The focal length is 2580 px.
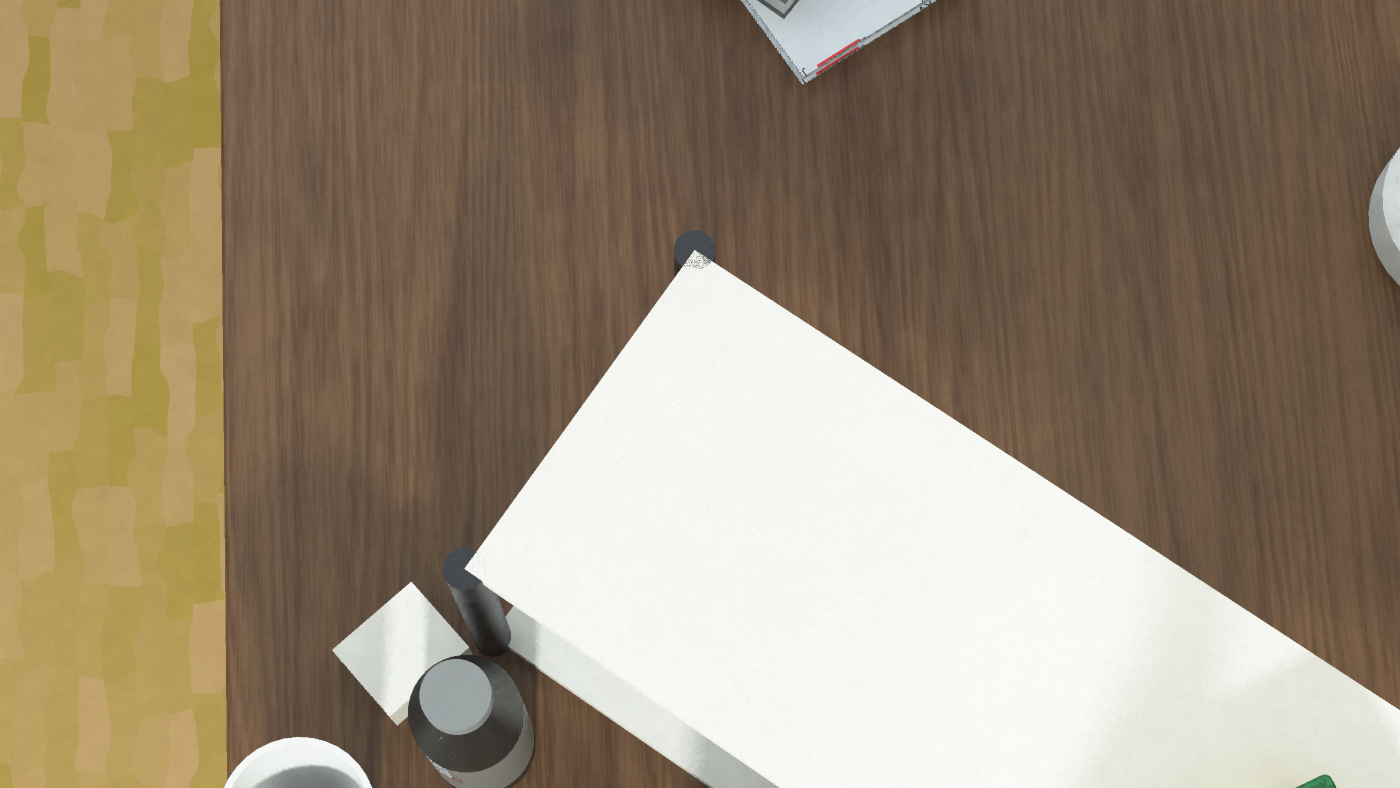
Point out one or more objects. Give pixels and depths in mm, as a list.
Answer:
- block [399,649]: 1204 mm

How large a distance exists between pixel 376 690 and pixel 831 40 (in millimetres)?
400

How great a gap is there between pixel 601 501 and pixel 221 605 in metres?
0.880

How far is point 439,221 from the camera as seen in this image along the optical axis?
50.90 inches

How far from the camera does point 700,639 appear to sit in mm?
1066

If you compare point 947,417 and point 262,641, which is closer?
point 947,417

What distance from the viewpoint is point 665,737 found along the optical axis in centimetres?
121.6

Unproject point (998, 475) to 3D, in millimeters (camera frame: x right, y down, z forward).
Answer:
(126, 34, 1085)

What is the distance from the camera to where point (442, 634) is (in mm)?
1206

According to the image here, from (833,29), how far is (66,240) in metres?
0.865

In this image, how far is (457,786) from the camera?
1195 millimetres

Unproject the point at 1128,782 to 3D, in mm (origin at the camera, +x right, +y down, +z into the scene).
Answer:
(175, 159, 1052)

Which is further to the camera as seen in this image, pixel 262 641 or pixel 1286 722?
pixel 262 641

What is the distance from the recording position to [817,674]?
106.3 centimetres

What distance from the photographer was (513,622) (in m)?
1.231

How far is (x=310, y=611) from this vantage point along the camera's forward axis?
124.0 centimetres

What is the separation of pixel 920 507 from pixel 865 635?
0.059 meters

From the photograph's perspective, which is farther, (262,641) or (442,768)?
(262,641)
